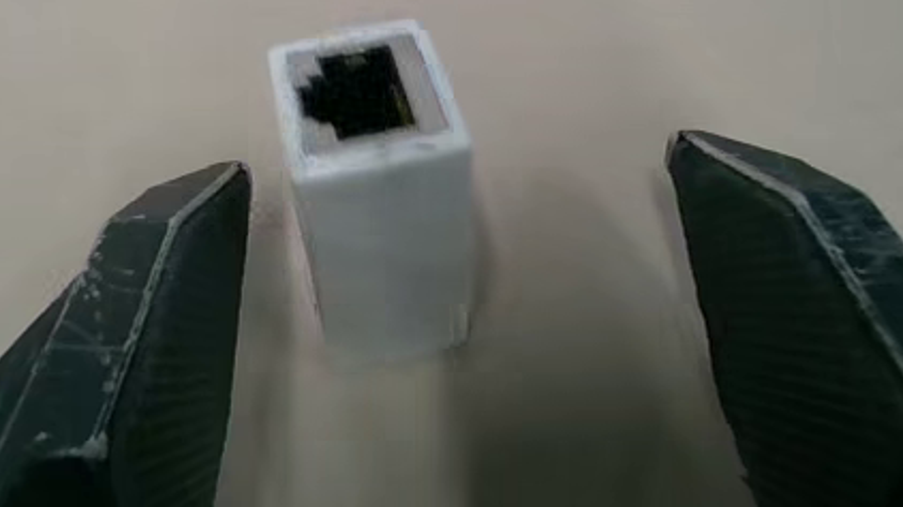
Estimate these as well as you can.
From the image, the width of the white coupler is estimated at two centimetres.
Judging by eye, the white coupler is eight centimetres from the camera.
